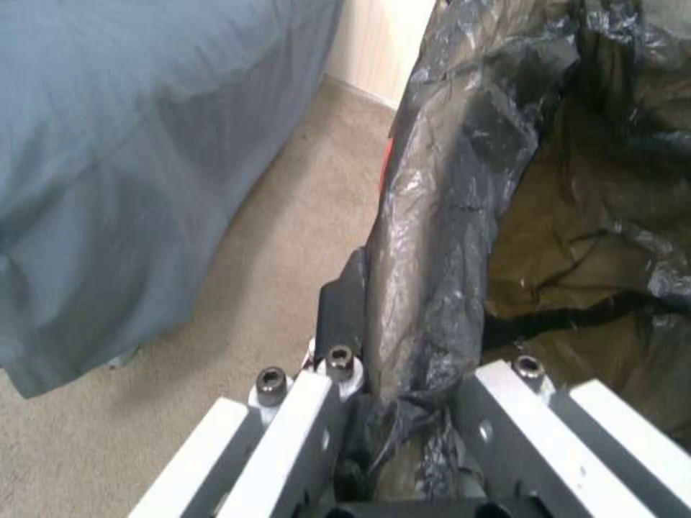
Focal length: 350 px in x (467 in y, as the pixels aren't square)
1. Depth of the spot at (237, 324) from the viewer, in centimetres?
49.8 cm
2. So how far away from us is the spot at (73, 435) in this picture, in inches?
14.9 in
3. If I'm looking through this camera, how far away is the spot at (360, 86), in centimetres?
94.8 cm
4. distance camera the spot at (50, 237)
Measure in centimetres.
20.6 cm
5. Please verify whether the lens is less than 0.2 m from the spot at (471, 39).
Yes
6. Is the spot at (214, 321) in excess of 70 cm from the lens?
No
